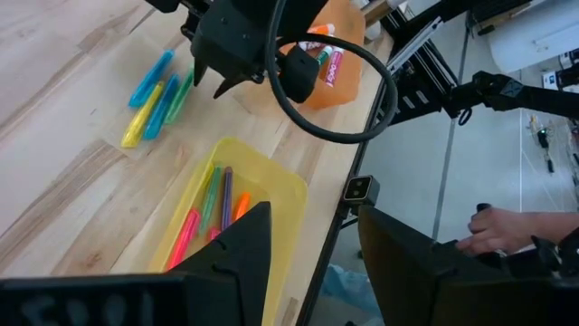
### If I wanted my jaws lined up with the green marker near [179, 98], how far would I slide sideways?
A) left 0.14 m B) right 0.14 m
A

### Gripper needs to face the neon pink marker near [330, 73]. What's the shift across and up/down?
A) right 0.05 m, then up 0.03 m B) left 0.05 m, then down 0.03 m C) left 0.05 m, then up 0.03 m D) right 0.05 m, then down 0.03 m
A

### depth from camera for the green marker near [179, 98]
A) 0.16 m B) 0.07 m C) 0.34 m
C

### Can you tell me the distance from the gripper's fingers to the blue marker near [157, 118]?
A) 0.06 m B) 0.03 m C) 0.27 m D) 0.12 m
C

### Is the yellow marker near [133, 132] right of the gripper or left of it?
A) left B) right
A

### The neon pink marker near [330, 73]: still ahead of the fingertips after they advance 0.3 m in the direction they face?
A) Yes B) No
A

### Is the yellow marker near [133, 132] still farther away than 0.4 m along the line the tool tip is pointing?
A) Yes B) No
B

